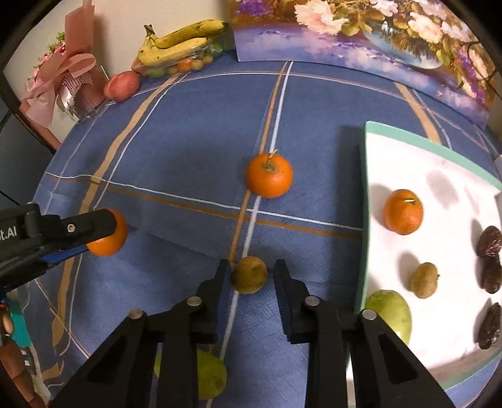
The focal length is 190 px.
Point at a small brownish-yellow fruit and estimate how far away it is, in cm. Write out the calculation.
Location: (249, 275)
Opposite edges: (249, 256), (249, 294)
Span in the image = 294 - 256 = 38 px
Real span ≈ 2.5 cm
Distance = focal length * real span / span in the image = 190 * 2.5 / 38 = 12.5 cm
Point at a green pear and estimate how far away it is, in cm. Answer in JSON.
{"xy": [389, 314], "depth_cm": 7.4}
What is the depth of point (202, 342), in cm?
6.6
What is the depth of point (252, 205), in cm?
15.3
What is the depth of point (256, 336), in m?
0.114
